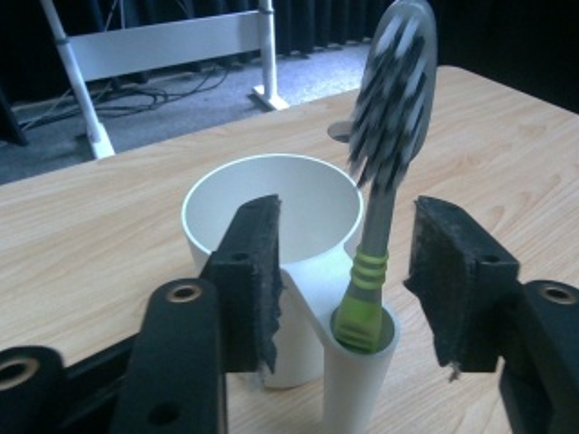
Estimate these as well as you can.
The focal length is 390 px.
> Guess how far the narrow side tube located at (362,367) is from the lens.
12.3 cm.
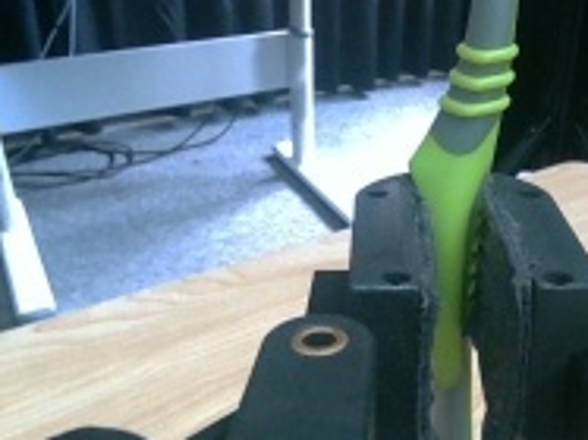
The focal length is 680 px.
> Guess how far the thin green stick located at (470,136) is from the lens.
9.6 cm.
